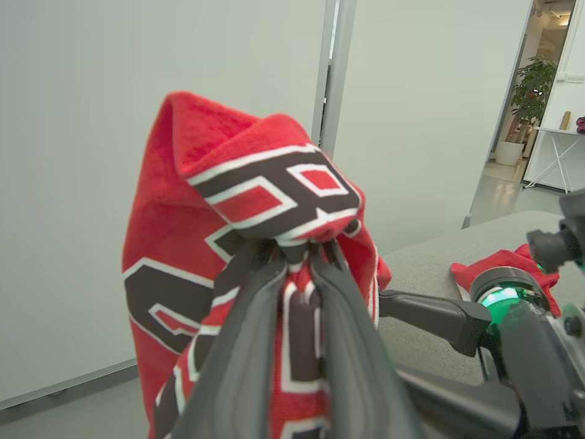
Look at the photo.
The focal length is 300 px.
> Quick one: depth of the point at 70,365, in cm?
About 57.2 cm
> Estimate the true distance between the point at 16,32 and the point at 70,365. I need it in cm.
About 58.0 cm
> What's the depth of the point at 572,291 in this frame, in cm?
About 52.6 cm
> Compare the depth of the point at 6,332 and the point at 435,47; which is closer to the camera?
The point at 6,332
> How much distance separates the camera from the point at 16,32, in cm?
About 35.7 cm
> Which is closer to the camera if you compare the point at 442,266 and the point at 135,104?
The point at 135,104
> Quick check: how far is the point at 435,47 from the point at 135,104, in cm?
About 85.0 cm
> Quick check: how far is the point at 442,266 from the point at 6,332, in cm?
About 80.4 cm
